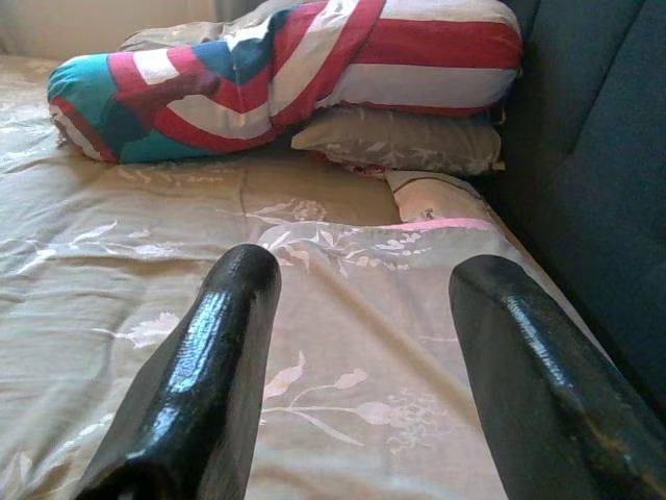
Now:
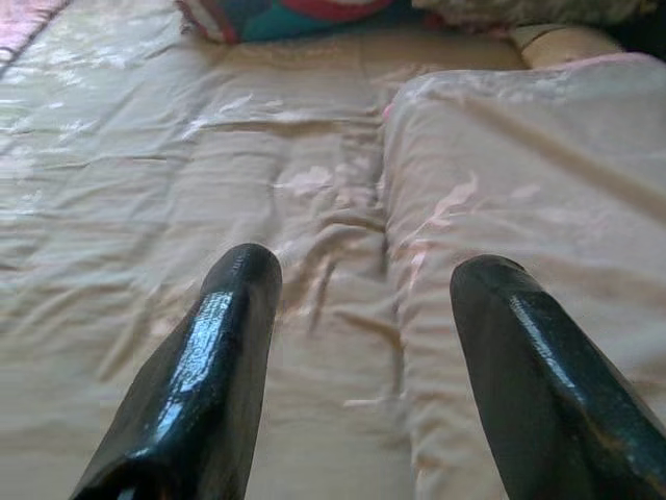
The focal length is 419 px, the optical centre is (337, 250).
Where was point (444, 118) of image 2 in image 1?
[289, 281]
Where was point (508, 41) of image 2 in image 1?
[384, 181]
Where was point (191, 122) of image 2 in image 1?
[37, 252]
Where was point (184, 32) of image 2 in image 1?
[61, 146]
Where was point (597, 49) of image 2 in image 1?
[454, 205]
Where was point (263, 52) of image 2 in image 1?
[142, 175]
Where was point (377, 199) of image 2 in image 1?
hidden
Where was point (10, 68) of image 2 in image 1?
out of view
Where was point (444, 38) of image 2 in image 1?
[326, 173]
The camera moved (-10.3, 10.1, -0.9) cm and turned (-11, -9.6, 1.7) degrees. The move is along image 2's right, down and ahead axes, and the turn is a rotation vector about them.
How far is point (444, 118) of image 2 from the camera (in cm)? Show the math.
Same point in image 1: (289, 281)
Lens distortion: small
Without the rotation = (289, 281) rotated by (11, 9.6, -1.7) degrees = (359, 201)
Disparity in x = 359 - 444 = -85 px
Pixels from centre = 359 - 337 = 22 px
Depth = (focal length * move right - pixels from centre * move ahead) / disparity = (419 * (-10.3) - 22 * (-0.9)) / (-85) = (-4315.7 - (-19.8)) / (-85) = -4295.9 / (-85) = 50.5 cm
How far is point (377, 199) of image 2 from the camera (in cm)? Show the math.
Same point in image 1: hidden, so can't triangulate
Depth by eye ~ 56.7 cm
